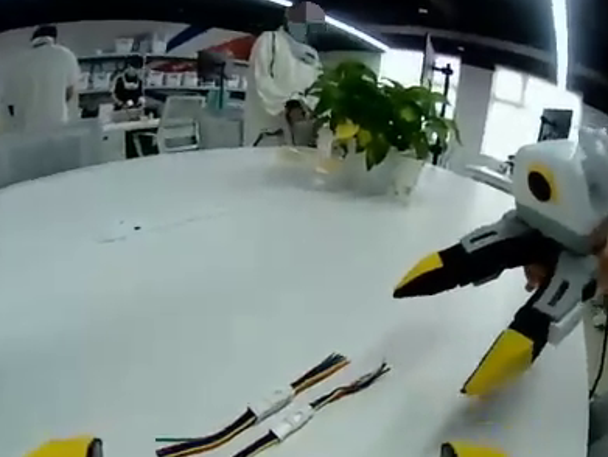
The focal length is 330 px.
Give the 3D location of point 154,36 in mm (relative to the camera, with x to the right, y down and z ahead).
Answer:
(-2588, -3732, 4906)

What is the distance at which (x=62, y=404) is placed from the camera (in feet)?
0.508

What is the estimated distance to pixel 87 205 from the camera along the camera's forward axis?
515 mm

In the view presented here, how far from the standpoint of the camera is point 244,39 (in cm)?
541.0

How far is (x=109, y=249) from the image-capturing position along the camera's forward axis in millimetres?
369

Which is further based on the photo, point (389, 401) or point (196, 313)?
point (196, 313)

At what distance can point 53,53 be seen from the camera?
161.7cm

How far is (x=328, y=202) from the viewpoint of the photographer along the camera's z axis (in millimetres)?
664

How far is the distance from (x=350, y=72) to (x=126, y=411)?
0.810 meters

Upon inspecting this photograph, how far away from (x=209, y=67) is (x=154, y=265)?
4.517 m

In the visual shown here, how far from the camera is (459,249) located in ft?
0.811

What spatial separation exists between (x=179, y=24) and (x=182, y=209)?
6439 mm

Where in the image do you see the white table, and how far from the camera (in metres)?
[62, 297], 0.262 metres

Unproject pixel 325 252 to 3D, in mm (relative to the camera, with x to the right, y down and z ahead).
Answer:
(29, 32, 436)

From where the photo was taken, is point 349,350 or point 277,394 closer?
point 277,394

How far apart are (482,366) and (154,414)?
211mm

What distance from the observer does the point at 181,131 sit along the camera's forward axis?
9.328ft

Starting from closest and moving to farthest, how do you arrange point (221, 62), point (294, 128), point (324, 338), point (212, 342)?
point (212, 342), point (324, 338), point (294, 128), point (221, 62)
